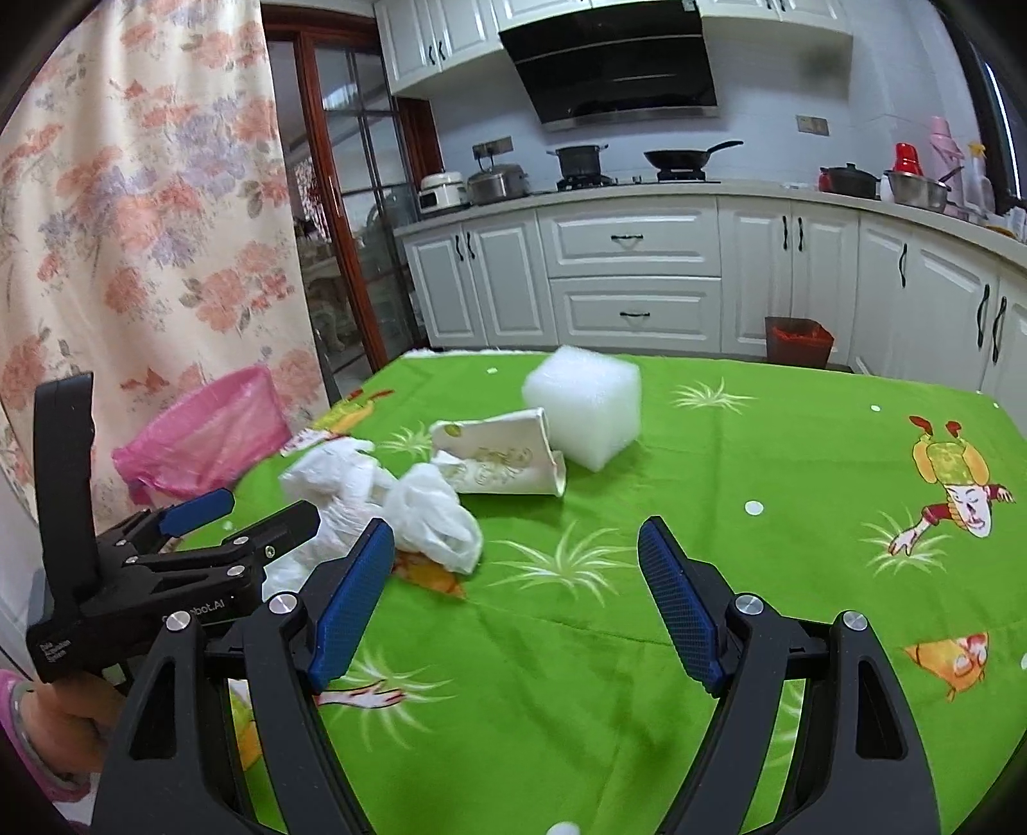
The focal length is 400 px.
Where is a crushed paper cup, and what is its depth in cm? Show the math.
Position in the image: (501, 463)
Edges: (497, 415), (499, 494)
Span in pixels = √((499 - 497)² + (494 - 415)²) = 79 px
Actual span ≈ 4.8 cm
Distance from the camera = focal length · actual span / span in pixels = 400 · 4.8 / 79 = 24.3 cm
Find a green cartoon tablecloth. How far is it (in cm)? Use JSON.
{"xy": [737, 449], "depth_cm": 24.7}
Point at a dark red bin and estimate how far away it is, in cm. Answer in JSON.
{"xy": [800, 340], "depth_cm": 107.3}
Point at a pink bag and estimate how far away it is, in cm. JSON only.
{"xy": [205, 430], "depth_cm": 29.9}
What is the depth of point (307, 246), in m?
1.71
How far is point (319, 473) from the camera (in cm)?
19.9
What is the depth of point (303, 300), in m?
0.67
